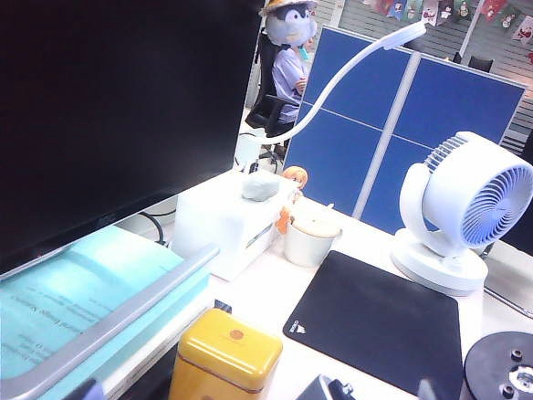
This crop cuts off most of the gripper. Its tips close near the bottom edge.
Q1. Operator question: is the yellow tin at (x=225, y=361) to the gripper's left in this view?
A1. yes

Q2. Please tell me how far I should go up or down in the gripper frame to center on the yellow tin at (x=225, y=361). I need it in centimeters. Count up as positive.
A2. -19.7

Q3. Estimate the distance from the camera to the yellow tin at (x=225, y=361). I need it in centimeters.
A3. 35.3

